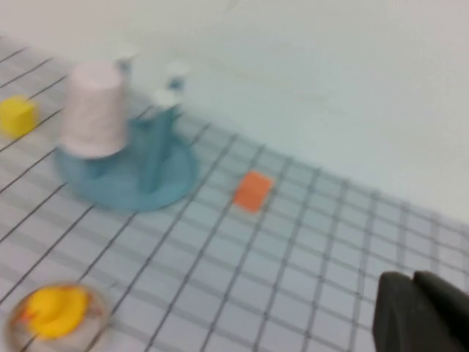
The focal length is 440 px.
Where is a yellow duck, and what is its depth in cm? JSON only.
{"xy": [56, 309], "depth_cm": 39.1}
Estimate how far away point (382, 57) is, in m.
0.583
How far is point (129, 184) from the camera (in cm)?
57.2
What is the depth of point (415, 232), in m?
0.651
